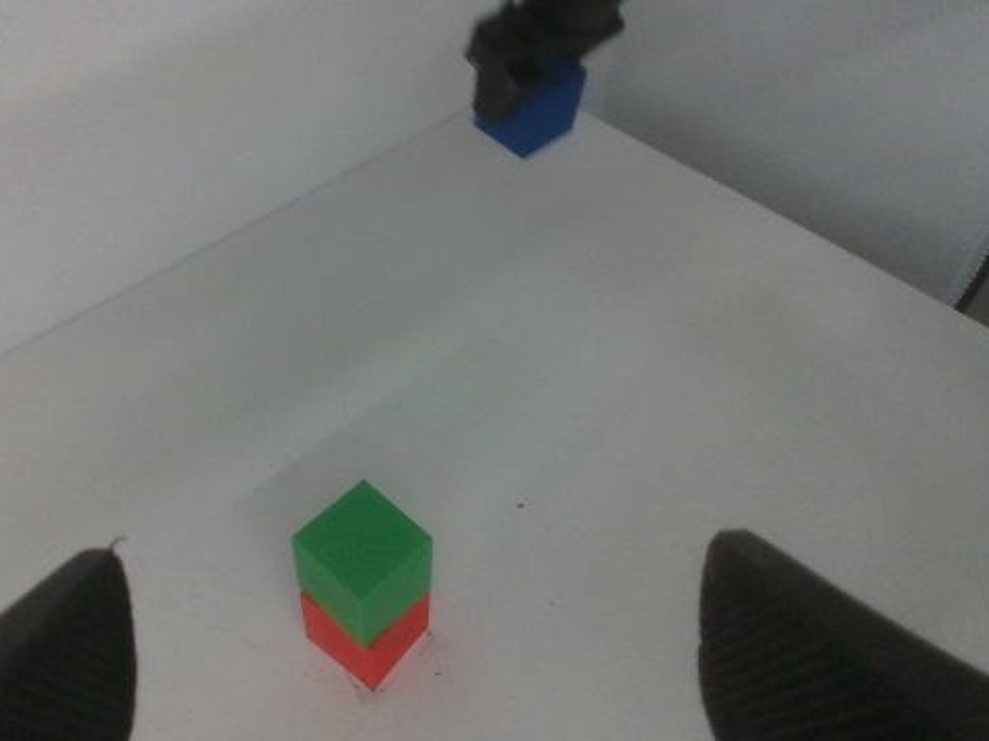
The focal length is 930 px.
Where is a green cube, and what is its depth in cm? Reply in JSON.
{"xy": [359, 546], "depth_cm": 46.1}
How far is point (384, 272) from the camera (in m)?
0.759
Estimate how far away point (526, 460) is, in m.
0.624
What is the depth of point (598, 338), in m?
0.696
